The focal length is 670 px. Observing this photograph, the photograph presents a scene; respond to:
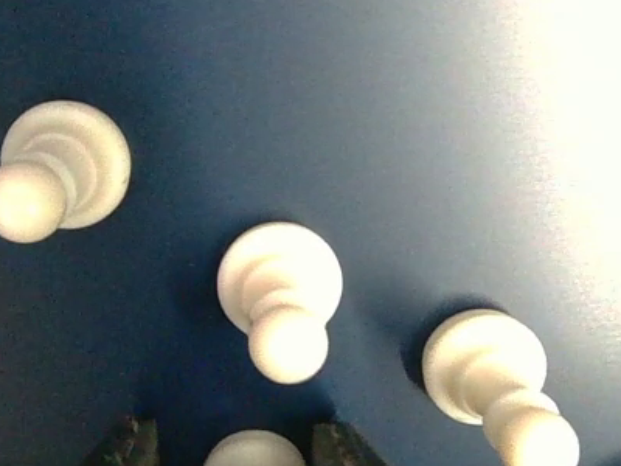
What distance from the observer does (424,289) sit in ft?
0.304

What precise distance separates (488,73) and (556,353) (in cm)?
4.0

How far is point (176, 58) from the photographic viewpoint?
0.262ft

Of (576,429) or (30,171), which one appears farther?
(576,429)

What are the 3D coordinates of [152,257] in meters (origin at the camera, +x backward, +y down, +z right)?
(-0.087, 0.003, -0.021)

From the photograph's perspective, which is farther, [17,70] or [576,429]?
[576,429]

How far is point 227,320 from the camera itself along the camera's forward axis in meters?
0.091

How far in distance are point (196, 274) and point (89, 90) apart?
0.027 m

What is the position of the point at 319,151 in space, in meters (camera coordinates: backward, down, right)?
(-0.086, -0.010, 0.001)

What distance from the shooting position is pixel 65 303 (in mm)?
88

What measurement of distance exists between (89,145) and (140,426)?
0.038 m

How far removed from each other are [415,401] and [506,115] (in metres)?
0.041

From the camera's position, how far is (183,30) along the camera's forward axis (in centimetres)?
7.9

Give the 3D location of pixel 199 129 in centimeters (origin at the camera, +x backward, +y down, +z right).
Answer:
(-8.3, -1.3, -1.4)

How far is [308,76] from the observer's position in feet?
0.270

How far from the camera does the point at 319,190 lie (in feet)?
0.286

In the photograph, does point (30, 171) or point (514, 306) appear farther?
point (514, 306)

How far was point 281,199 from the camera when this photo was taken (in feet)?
0.285

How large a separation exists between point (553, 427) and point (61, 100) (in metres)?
0.068

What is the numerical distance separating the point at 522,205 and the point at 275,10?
0.132 feet

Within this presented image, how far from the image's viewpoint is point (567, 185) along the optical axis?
0.090m
